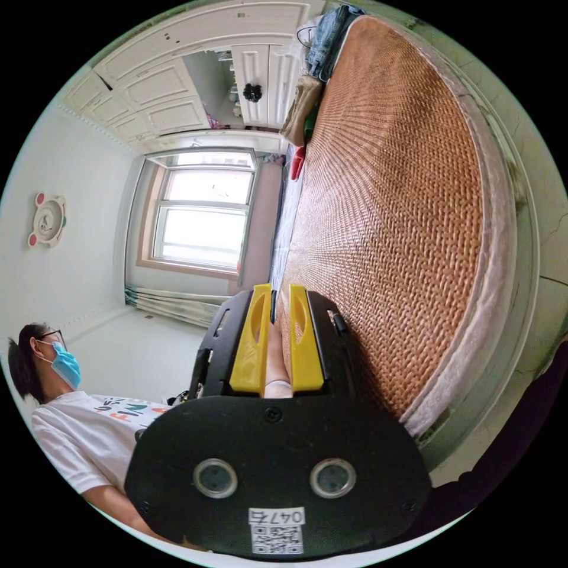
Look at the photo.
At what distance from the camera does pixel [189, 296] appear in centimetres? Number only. 190
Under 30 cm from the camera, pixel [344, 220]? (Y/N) Y.
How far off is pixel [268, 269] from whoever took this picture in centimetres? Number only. 211
